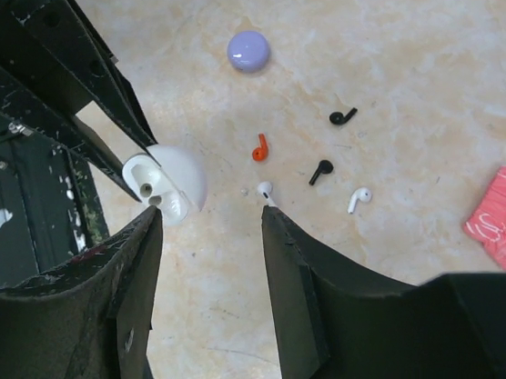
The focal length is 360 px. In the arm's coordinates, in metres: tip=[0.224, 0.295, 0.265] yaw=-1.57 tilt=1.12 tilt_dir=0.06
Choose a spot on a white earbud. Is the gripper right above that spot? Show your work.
White earbud: pixel (362, 194)
Spot straight below the gripper: (244, 236)
Offset right in the picture ≈ 0.126 m
Offset up in the picture ≈ 0.042 m
Picture right, in the arm's axes = (cos(yaw), sin(yaw)) = (cos(-1.57), sin(-1.57)) = (0.001, -1.000)
Picture up, in the arm's axes = (-sin(yaw), cos(yaw)) = (1.000, 0.001)
Move = offset right × picture right + offset up × picture up = 0.126 × (0.001, -1.000) + 0.042 × (1.000, 0.001) = (0.042, -0.126) m
New position = tip + move = (0.224, 0.295) + (0.042, -0.126) = (0.266, 0.169) m
Distance to move = √(0.042² + (-0.126)²) = 0.133 m
Lined up (within 0.02 m)? 0.133 ≥ 0.02, so no
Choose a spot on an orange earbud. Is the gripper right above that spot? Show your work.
Orange earbud: pixel (261, 152)
Spot straight below the gripper: (244, 236)
Offset right in the picture ≈ 0.021 m
Offset up in the picture ≈ 0.092 m
Picture right, in the arm's axes = (cos(yaw), sin(yaw)) = (cos(-1.57), sin(-1.57)) = (0.001, -1.000)
Picture up, in the arm's axes = (-sin(yaw), cos(yaw)) = (1.000, 0.001)
Move = offset right × picture right + offset up × picture up = 0.021 × (0.001, -1.000) + 0.092 × (1.000, 0.001) = (0.092, -0.021) m
New position = tip + move = (0.224, 0.295) + (0.092, -0.021) = (0.316, 0.274) m
Distance to move = √(0.092² + (-0.021)²) = 0.094 m
Lined up (within 0.02 m)? 0.094 ≥ 0.02, so no
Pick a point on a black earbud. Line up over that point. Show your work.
Black earbud: pixel (336, 117)
Spot straight below the gripper: (244, 236)
Offset right in the picture ≈ 0.105 m
Offset up in the picture ≈ 0.129 m
Picture right, in the arm's axes = (cos(yaw), sin(yaw)) = (cos(-1.57), sin(-1.57)) = (0.001, -1.000)
Picture up, in the arm's axes = (-sin(yaw), cos(yaw)) = (1.000, 0.001)
Move = offset right × picture right + offset up × picture up = 0.105 × (0.001, -1.000) + 0.129 × (1.000, 0.001) = (0.129, -0.105) m
New position = tip + move = (0.224, 0.295) + (0.129, -0.105) = (0.353, 0.190) m
Distance to move = √(0.129² + (-0.105)²) = 0.166 m
Lined up before moving (within 0.02 m)? 0.166 ≥ 0.02, so no
